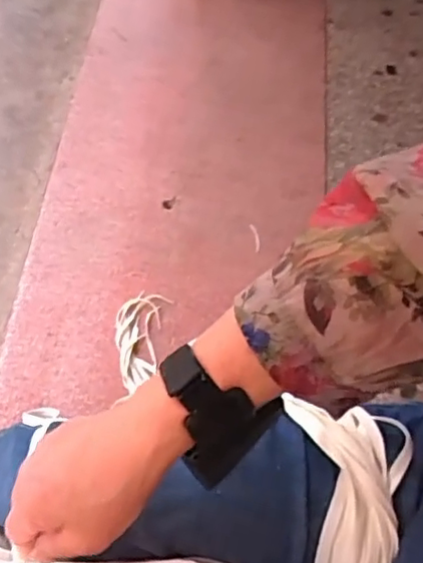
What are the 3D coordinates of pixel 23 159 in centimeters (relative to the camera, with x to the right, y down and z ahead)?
(-36.3, -23.5, 110.7)

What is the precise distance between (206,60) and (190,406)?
1.053 metres

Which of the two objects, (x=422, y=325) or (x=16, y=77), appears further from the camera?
(x=16, y=77)

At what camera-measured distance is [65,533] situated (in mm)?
330

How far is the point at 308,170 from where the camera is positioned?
3.766 ft

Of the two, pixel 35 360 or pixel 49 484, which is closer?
pixel 49 484

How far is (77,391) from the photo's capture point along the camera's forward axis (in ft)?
2.913

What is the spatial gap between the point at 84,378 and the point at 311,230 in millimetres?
640

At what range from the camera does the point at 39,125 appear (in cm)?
116.5

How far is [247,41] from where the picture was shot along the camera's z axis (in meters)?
1.243

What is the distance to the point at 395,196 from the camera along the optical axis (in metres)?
0.300

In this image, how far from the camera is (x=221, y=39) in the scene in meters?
1.241

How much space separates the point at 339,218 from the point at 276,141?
0.865 m

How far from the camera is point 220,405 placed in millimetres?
315

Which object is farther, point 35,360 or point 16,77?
point 16,77

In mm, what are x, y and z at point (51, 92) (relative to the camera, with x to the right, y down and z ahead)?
(-336, -397, 1202)

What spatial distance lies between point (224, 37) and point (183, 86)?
0.512 ft

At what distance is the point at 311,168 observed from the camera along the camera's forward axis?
1.153 meters

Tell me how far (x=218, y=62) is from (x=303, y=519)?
3.346 feet

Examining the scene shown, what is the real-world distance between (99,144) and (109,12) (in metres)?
0.377

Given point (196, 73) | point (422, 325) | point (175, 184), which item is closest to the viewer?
point (422, 325)

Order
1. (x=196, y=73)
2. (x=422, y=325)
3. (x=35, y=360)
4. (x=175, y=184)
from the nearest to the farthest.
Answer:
1. (x=422, y=325)
2. (x=35, y=360)
3. (x=175, y=184)
4. (x=196, y=73)

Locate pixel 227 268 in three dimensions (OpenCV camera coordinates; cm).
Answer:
(2.4, -2.3, 103.9)
